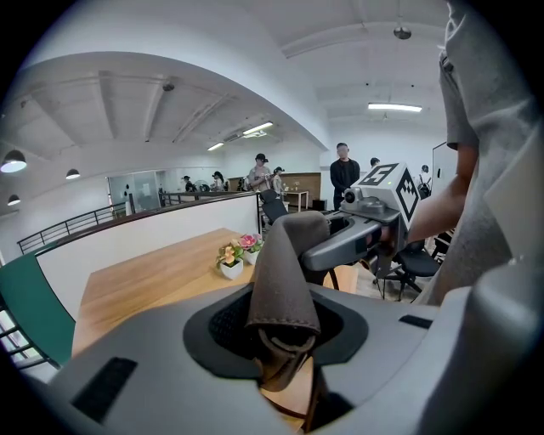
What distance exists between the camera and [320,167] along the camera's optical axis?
391.9 centimetres

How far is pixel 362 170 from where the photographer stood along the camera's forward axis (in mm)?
3171

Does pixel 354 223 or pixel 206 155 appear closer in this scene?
pixel 354 223

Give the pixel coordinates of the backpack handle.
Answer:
(288, 264)

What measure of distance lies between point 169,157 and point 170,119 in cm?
192.9

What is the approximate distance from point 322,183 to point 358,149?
1.527 m

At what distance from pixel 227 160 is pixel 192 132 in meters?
2.005

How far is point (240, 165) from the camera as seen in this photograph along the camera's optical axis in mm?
5568

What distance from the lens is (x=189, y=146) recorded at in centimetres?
489.7

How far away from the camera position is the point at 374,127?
8.459 ft

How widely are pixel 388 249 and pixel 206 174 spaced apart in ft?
22.449

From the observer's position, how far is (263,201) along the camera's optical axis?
52.22 inches

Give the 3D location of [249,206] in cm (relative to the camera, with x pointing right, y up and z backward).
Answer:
(-22.3, 11.4, -129.8)

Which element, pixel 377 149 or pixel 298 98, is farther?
pixel 377 149

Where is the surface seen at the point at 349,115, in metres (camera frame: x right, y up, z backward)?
(2.298, 2.996, -2.809)

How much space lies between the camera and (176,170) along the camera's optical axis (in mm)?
4759

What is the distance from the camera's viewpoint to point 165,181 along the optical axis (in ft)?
14.758

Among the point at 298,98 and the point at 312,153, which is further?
the point at 312,153
